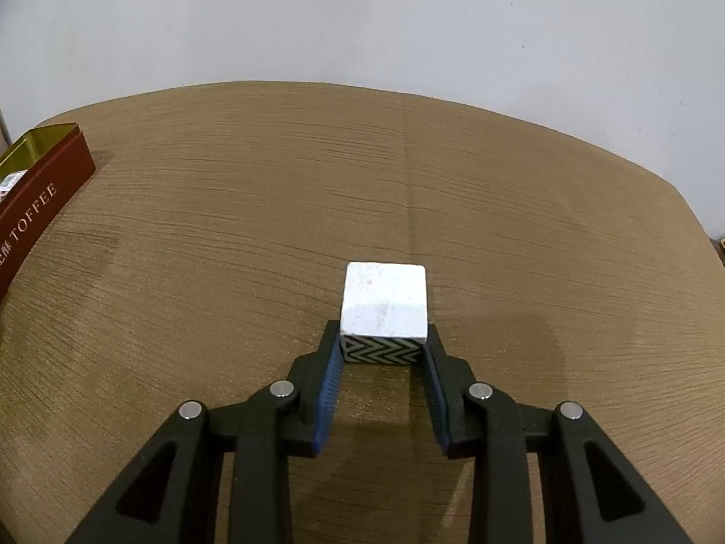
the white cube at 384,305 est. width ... 30mm
